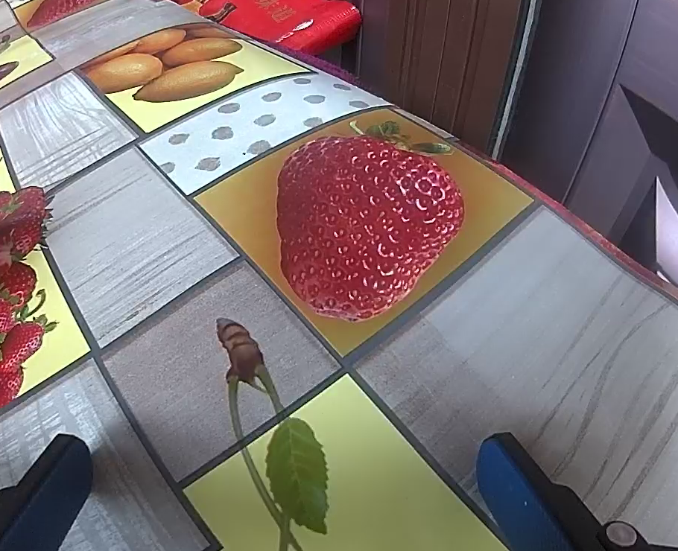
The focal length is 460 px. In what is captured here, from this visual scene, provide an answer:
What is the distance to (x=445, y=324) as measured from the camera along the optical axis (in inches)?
5.18

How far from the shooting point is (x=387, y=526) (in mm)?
98

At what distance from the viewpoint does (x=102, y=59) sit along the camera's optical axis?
240 millimetres

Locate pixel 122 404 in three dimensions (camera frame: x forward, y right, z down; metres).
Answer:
(0.111, -0.058, 0.035)

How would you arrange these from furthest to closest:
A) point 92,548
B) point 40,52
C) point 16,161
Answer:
point 40,52, point 16,161, point 92,548

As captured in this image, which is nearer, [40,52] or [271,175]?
[271,175]

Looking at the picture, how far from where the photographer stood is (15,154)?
18.0 cm

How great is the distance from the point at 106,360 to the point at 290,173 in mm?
92

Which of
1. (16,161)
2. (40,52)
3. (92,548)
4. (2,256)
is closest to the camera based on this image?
(92,548)

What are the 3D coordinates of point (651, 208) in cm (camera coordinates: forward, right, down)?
(38.0, 31.4, -7.1)

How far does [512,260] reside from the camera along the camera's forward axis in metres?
0.147

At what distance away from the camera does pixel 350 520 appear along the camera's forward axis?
99mm

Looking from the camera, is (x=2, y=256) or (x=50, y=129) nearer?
(x=2, y=256)

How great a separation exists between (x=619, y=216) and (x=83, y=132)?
0.468 m

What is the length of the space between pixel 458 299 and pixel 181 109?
0.149m

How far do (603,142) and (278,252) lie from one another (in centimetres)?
38.4

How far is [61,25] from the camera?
11.80 inches

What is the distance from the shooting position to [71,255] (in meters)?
0.142

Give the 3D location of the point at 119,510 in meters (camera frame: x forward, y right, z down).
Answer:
(0.094, -0.053, 0.058)

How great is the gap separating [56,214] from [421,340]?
142 mm

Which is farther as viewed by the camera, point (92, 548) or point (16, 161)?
point (16, 161)

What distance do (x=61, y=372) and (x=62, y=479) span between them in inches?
1.67

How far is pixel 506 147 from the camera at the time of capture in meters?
0.363
